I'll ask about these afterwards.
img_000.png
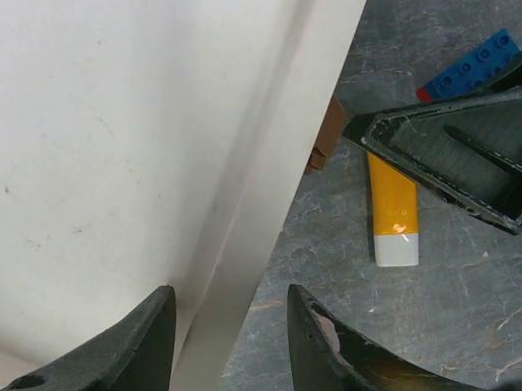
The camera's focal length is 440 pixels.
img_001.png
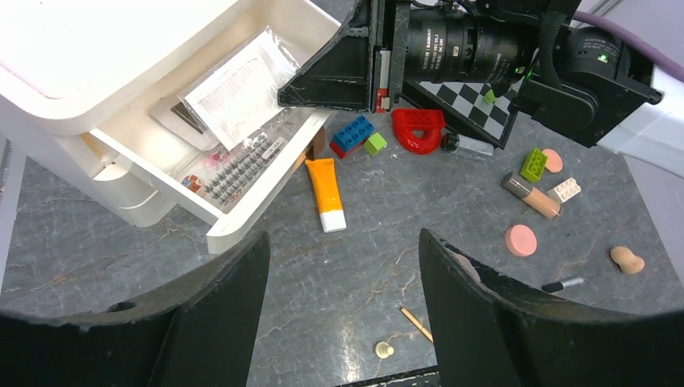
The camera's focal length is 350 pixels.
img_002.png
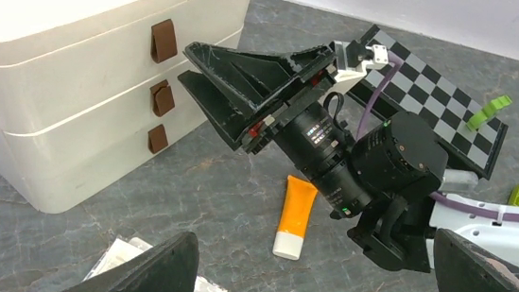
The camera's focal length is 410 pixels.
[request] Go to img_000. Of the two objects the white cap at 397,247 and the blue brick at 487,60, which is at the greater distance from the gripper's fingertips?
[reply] blue brick
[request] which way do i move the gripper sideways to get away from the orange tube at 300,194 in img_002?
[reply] right
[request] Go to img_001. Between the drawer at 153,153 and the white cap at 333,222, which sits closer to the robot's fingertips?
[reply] drawer
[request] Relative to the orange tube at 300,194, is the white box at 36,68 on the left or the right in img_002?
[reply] left
